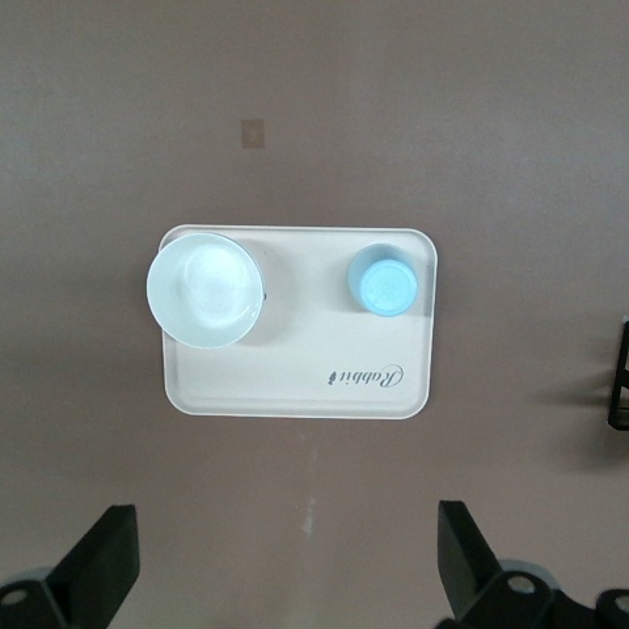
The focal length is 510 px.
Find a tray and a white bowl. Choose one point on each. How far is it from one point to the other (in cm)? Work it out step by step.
Tray: pixel (292, 393), depth ≈ 60.0 cm
White bowl: pixel (205, 290), depth ≈ 55.9 cm
Difference across the image ≈ 15.2 cm
Depth difference = 60.0 - 55.9 = 4.1 cm
Straight-line distance = sqrt(difference across the image^2 + depth difference^2) = sqrt(15.2^2 + 4.1^2) = 15.7 cm
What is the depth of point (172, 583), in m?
0.656
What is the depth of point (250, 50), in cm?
52.3
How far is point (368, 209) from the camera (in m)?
0.556
